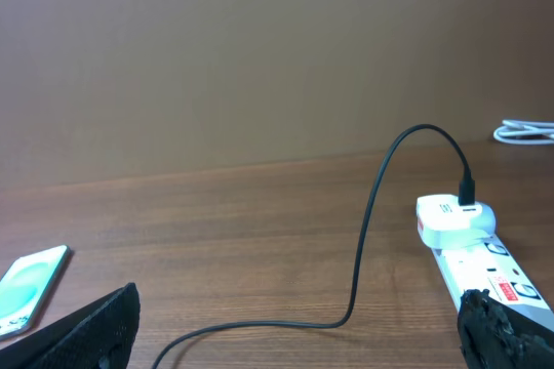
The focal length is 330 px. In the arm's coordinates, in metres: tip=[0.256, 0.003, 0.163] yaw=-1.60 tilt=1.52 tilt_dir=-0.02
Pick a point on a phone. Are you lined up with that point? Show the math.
Phone: at (7, 313)
Where the gripper would land, going straight down: below the image
Offset right in the image ~ -0.340 m
Offset up in the image ~ 0.178 m
Image right, in the arm's axes = (cos(yaw), sin(yaw)) = (cos(-1.60), sin(-1.60)) = (-0.029, -1.000)
Image up, in the arm's axes = (-sin(yaw), cos(yaw)) = (1.000, -0.029)
Move = offset right * image right + offset up * image up = -0.340 * (-0.029, -1.000) + 0.178 * (1.000, -0.029) = (0.188, 0.335) m
Goal = tip + move = (0.256, 0.003) + (0.188, 0.335) = (0.444, 0.338) m
Distance to move = sqrt(0.188**2 + 0.335**2) = 0.384 m
Lined up (within 0.02 m)? 0.384 >= 0.02, so no
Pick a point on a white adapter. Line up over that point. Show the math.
White adapter: at (453, 226)
Where the gripper would land, going straight down: below the image
Offset right in the image ~ 0.131 m
Offset up in the image ~ 0.197 m
Image right, in the arm's axes = (cos(yaw), sin(yaw)) = (cos(-1.60), sin(-1.60)) = (-0.029, -1.000)
Image up, in the arm's axes = (-sin(yaw), cos(yaw)) = (1.000, -0.029)
Move = offset right * image right + offset up * image up = 0.131 * (-0.029, -1.000) + 0.197 * (1.000, -0.029) = (0.193, -0.137) m
Goal = tip + move = (0.256, 0.003) + (0.193, -0.137) = (0.449, -0.134) m
Distance to move = sqrt(0.193**2 + (-0.137)**2) = 0.237 m
Lined up before moving (within 0.02 m)? 0.237 >= 0.02, so no
